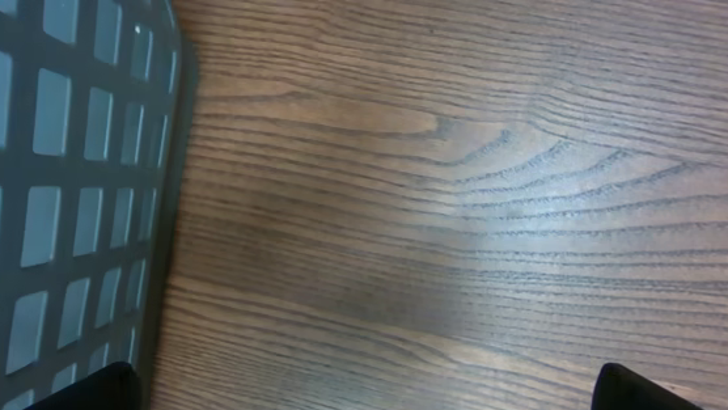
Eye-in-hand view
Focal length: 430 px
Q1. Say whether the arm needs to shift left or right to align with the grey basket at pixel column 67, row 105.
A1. left

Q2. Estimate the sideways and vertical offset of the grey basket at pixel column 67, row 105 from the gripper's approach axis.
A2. left 0.099 meters and up 0.049 meters

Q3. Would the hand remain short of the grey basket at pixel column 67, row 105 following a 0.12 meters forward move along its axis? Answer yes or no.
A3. no

